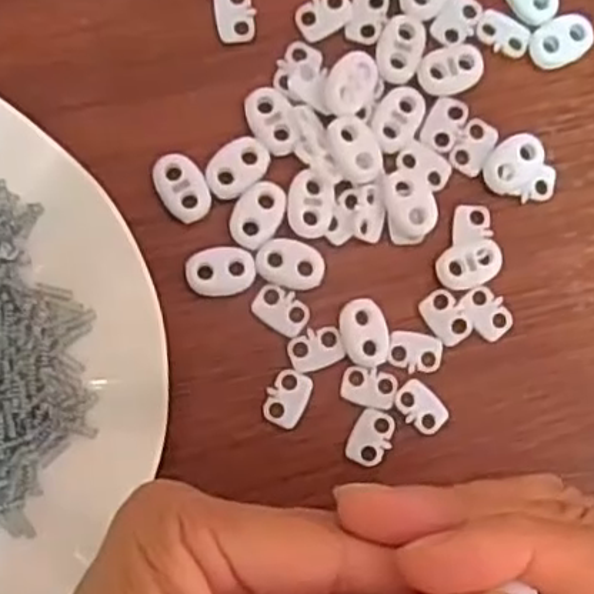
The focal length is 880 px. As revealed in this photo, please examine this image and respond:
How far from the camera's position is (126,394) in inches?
10.69

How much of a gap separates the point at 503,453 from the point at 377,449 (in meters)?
0.044

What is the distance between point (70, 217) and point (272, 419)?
90mm

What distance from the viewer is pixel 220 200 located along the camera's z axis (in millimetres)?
297

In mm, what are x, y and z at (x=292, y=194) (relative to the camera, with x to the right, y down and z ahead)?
(-2, -33, 298)

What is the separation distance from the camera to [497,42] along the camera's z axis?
31.2cm

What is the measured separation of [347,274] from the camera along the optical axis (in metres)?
0.300

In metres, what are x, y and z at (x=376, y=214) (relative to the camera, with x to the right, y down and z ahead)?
(0.027, -0.027, 0.301)

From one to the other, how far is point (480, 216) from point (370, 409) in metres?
0.076

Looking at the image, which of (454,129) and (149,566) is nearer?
(149,566)

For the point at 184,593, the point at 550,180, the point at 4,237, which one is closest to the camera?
the point at 184,593

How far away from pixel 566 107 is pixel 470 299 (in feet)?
0.249

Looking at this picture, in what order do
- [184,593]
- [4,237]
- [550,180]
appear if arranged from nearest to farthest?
[184,593] < [4,237] < [550,180]

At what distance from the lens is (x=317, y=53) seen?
30.8cm

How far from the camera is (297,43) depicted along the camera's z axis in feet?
1.010

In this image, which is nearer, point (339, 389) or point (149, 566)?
point (149, 566)

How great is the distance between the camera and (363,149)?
0.299 meters

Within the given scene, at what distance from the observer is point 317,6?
1.012 ft

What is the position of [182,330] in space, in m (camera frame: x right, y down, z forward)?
(-0.038, 0.012, 0.295)

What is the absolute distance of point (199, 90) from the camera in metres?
0.305

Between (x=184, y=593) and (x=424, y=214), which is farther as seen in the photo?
(x=424, y=214)

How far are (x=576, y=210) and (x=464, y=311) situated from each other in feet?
0.179

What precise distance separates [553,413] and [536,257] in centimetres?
5.4
